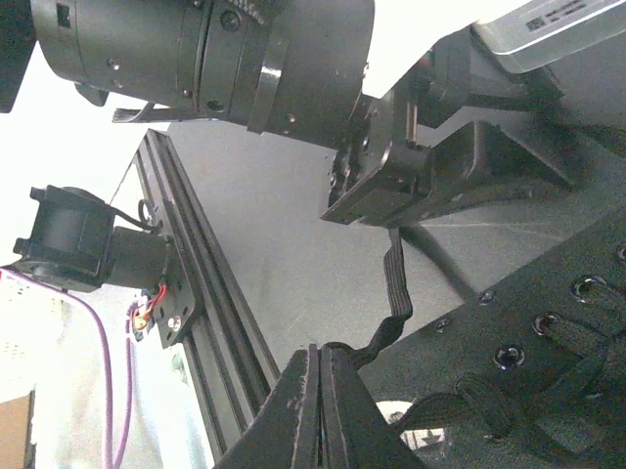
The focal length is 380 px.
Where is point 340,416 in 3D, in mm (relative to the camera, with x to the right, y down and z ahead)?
(5, 30, 63)

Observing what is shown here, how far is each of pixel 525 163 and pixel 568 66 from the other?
91 millimetres

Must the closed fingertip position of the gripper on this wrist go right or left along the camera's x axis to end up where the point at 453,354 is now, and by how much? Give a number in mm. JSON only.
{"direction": "right", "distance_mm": 50}

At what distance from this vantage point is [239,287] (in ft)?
1.11

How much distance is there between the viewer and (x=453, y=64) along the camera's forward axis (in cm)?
12.6

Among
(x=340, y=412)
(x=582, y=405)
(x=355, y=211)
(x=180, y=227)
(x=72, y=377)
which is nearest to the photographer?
(x=340, y=412)

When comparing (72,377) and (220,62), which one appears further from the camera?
(72,377)

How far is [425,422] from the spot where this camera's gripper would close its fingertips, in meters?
0.05

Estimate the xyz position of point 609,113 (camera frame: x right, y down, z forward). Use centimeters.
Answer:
(13.3, -5.4, 16.7)

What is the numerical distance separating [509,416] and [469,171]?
0.07 metres

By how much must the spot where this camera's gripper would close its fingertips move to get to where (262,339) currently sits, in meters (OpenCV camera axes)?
(-0.039, 0.048, 0.203)

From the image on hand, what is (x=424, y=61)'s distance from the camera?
0.12 m

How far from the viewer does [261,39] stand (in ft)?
0.39

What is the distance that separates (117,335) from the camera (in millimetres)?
495

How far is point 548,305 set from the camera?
0.13 m

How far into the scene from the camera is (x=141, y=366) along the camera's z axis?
42.6 cm

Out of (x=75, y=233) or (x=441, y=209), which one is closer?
(x=441, y=209)

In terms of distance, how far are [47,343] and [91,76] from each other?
0.77 m

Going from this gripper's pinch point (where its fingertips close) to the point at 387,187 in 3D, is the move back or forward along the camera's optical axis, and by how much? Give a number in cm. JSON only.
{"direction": "forward", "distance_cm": 3.5}

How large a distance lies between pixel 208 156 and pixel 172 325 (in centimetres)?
19.8

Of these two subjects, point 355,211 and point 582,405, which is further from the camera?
point 355,211

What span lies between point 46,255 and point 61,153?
1.303 feet

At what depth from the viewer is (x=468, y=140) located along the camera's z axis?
4.84 inches

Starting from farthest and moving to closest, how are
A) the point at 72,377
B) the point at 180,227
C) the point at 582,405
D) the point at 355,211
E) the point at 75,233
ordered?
the point at 72,377
the point at 180,227
the point at 75,233
the point at 355,211
the point at 582,405

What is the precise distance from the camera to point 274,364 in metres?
0.28

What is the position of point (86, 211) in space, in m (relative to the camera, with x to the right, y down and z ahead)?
(-0.202, -0.022, 0.345)
